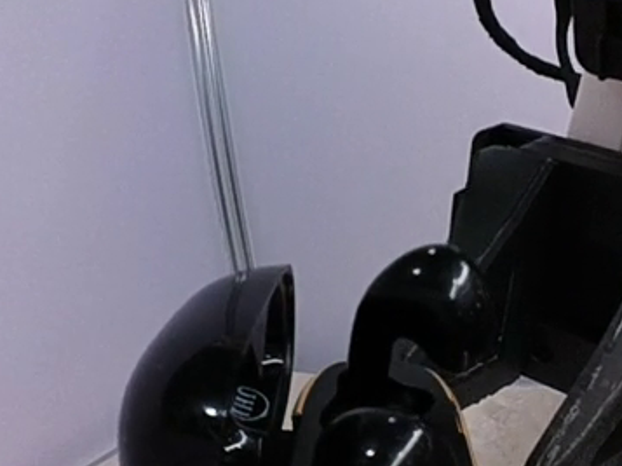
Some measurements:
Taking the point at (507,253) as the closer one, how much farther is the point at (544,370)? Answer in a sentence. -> My estimate is 2.6 cm.
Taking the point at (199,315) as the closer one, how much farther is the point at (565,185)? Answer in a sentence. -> My estimate is 6.1 cm.
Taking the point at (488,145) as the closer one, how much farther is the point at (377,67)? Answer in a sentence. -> My estimate is 63.9 cm.
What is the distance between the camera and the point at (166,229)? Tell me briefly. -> 87.8 cm from the camera.
